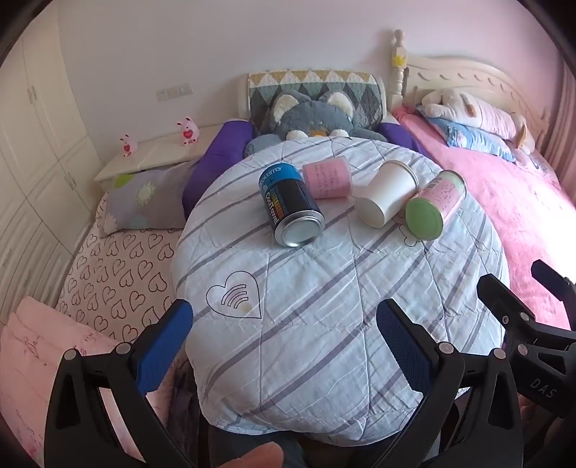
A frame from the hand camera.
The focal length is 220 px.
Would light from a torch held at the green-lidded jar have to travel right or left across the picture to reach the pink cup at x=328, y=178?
Left.
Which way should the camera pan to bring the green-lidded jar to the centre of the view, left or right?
Right.
